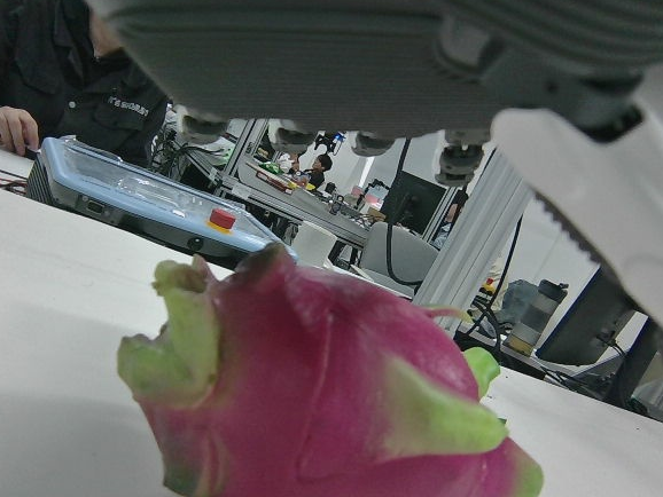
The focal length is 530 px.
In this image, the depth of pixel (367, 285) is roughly 0.142m.
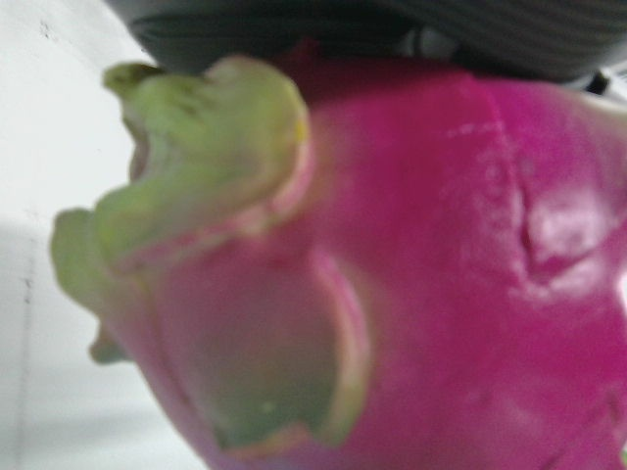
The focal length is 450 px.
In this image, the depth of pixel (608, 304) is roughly 0.080m.
